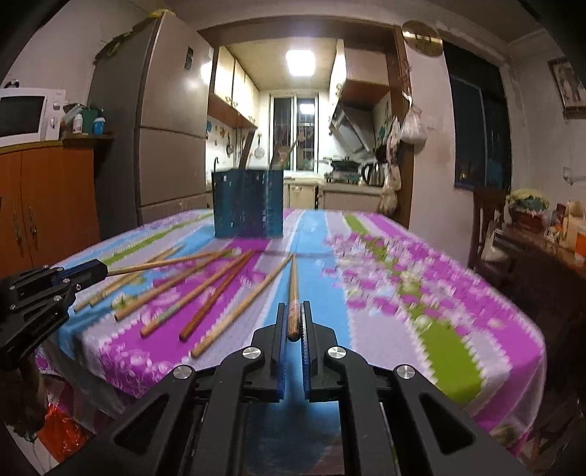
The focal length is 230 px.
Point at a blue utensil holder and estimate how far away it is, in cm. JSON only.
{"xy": [247, 197], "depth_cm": 41.5}
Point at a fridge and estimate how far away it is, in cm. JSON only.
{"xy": [151, 90], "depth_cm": 65.4}
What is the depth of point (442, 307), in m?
0.193
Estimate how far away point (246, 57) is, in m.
1.841
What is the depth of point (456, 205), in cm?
127.2
